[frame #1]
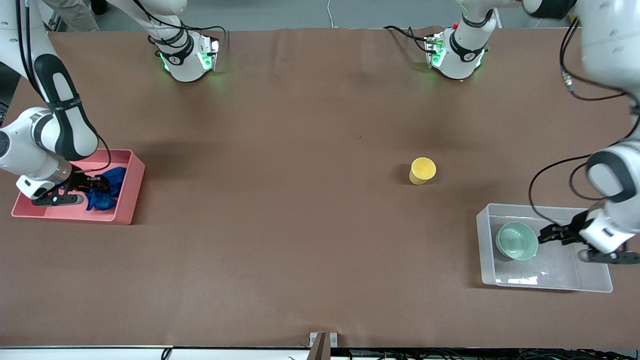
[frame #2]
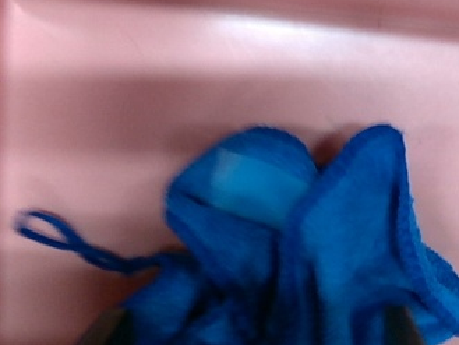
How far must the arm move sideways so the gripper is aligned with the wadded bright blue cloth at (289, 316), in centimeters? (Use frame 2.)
1.0 centimeters right.
